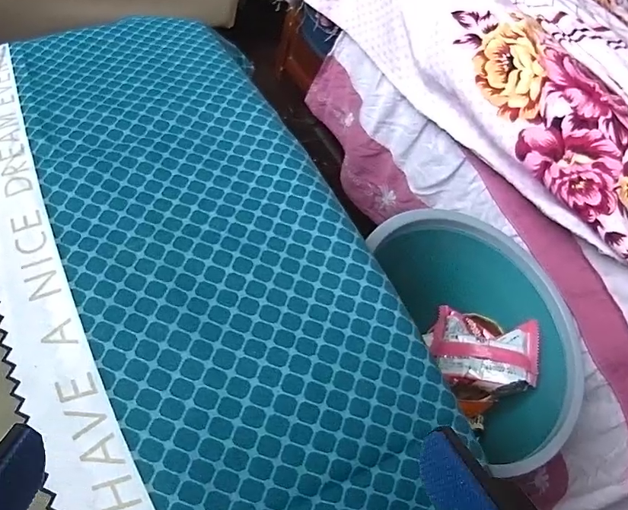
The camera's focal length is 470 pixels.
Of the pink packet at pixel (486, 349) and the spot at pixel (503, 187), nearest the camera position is the pink packet at pixel (486, 349).
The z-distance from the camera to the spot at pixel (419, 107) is 57.9 cm.
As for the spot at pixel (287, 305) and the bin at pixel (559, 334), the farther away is the bin at pixel (559, 334).
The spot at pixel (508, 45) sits 47.0 cm from the camera.
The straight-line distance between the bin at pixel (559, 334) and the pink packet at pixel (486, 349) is 7.5 cm.
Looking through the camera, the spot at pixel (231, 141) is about 32.1 cm away.
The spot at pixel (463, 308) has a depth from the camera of 48.4 cm.
